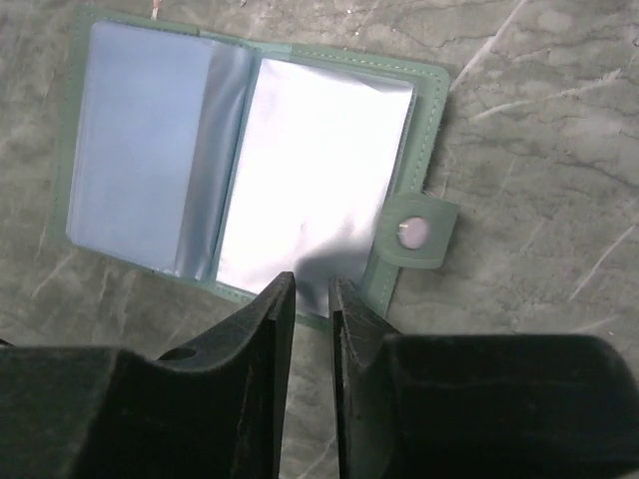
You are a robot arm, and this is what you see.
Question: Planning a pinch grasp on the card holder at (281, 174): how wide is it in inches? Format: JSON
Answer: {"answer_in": 4.1}

